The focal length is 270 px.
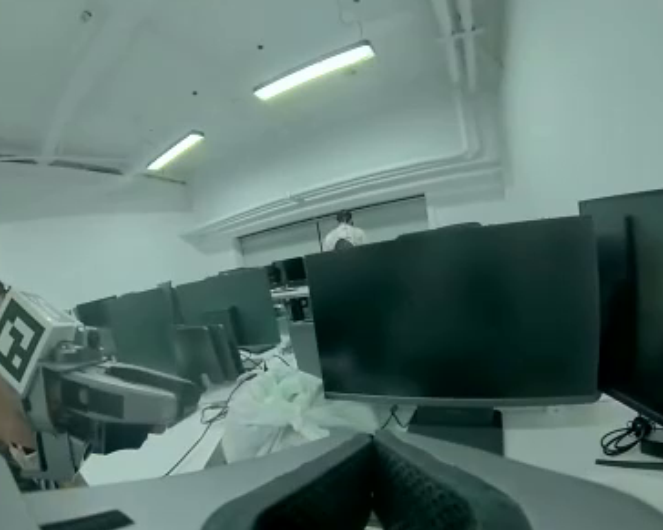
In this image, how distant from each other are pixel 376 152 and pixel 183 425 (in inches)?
128.44

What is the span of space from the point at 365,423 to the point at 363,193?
10.808ft

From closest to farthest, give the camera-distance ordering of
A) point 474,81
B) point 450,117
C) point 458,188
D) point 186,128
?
point 474,81 → point 450,117 → point 458,188 → point 186,128

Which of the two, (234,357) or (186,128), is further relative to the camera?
(186,128)

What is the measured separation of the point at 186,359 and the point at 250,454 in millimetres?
774

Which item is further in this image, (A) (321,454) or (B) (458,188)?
(B) (458,188)

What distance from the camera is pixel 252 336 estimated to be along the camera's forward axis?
1.155 m

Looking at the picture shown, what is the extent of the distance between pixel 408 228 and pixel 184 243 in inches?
147.57

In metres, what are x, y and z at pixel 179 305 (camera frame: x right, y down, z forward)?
(-0.739, 0.180, 1.276)

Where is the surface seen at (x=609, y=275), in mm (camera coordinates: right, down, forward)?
(479, 7, 335)

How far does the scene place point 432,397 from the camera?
458 millimetres

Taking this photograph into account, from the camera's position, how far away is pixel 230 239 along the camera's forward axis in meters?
4.855

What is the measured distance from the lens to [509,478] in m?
0.050

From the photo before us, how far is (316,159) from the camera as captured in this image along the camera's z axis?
3611mm

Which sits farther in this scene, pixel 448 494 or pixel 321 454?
pixel 321 454

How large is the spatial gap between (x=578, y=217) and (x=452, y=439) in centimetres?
49.5

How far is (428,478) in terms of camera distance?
0.200 ft

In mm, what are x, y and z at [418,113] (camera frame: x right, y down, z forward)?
(955, -1800, 2953)

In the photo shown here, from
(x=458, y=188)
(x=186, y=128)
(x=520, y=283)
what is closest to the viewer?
(x=520, y=283)

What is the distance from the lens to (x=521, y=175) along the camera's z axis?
2.141m

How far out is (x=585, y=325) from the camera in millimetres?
322

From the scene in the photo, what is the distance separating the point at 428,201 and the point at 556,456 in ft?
10.815

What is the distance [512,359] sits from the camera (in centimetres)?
38.5
